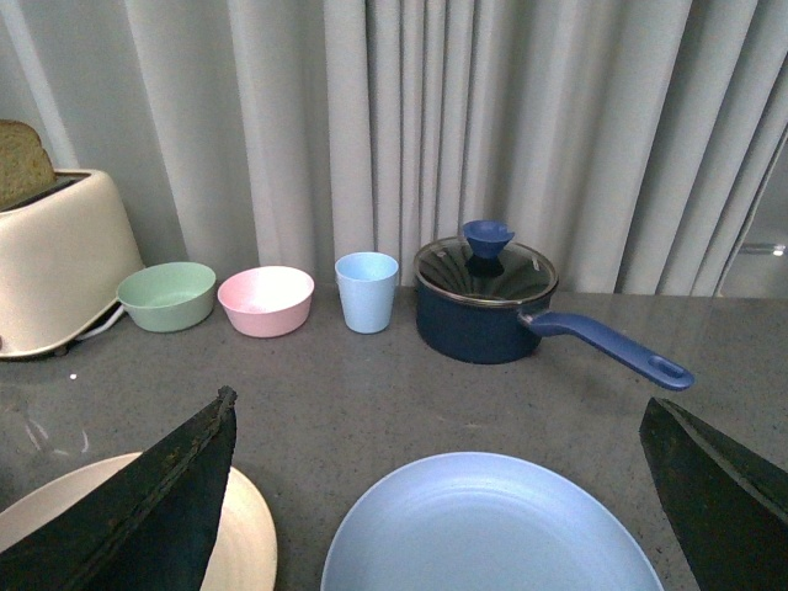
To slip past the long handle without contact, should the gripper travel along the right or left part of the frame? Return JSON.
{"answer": "left"}
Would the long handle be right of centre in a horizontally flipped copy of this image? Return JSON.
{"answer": "no"}
